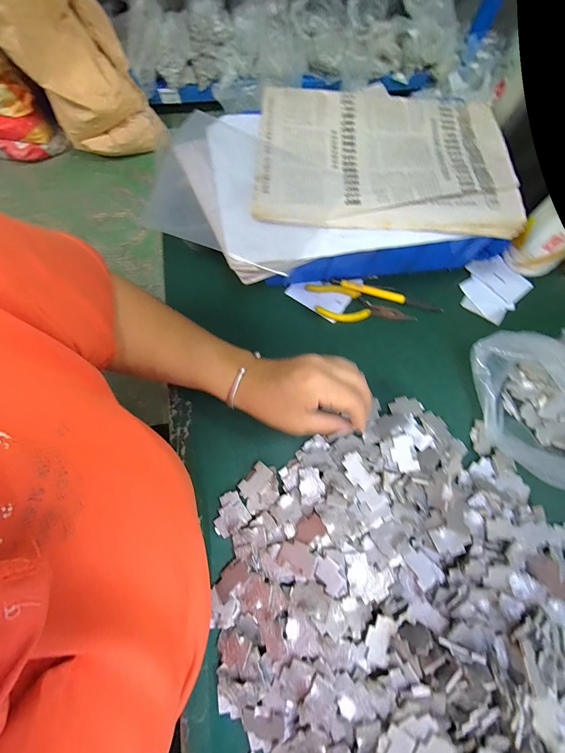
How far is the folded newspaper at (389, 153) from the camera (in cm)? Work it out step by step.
Edges: (257, 155), (515, 172)
Physical size across the view ~ 28.6 cm
Size in pixels = sqrt((515 - 257)**2 + (172 - 155)**2) = 259 px
Focal length ~ 300 px
Depth = focal length * physical size / size in pixels = 300 * 28.6 / 259 = 33.1 cm
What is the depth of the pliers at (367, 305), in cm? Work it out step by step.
Edges: (304, 287), (414, 319)
Physical size across the view ~ 14.5 cm
Size in pixels = sqrt((414 - 304)**2 + (319 - 287)**2) = 115 px
Depth = focal length * physical size / size in pixels = 300 * 14.5 / 115 = 37.8 cm
